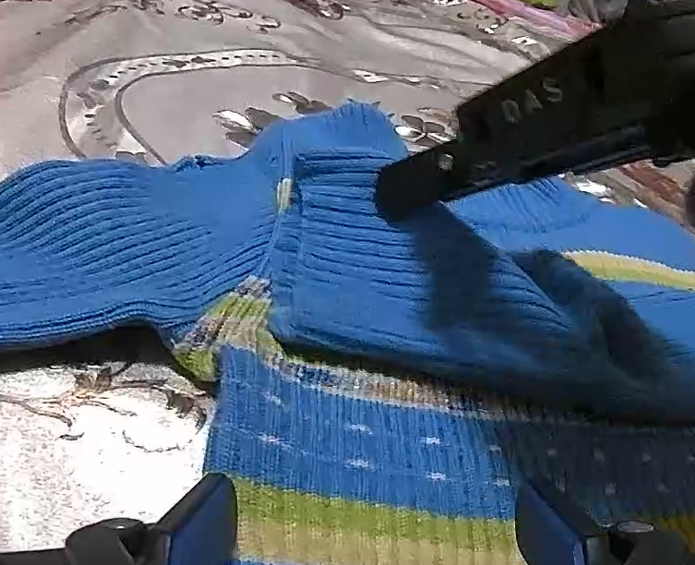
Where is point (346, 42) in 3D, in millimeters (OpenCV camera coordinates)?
(-2, -213, 586)

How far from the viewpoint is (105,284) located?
0.21 meters

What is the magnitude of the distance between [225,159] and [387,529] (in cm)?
19.7

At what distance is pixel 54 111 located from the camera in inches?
12.64

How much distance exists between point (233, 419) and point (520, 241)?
0.674ft

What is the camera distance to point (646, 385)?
236mm

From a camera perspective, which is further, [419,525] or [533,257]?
[533,257]

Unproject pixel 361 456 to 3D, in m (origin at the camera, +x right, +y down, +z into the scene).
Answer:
(0.004, 0.048, 0.186)

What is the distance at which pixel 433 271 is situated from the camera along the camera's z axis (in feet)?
0.76

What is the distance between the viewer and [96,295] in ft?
0.66

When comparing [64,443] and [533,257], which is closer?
[64,443]

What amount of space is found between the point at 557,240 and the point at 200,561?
28.0 centimetres

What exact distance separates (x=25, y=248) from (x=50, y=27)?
0.995ft

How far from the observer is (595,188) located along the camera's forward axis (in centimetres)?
46.1

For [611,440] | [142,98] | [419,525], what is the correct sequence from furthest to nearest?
[142,98] → [611,440] → [419,525]

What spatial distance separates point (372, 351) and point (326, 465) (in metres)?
0.04

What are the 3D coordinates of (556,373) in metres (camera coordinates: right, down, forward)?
(0.069, 0.030, 0.220)

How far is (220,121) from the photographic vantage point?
0.36 m

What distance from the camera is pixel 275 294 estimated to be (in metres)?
0.22

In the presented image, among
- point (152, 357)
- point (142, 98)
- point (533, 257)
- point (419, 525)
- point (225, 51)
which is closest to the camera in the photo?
point (419, 525)

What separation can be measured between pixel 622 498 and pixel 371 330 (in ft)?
0.32

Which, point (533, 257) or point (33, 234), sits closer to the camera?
point (33, 234)

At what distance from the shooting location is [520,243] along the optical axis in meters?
0.33
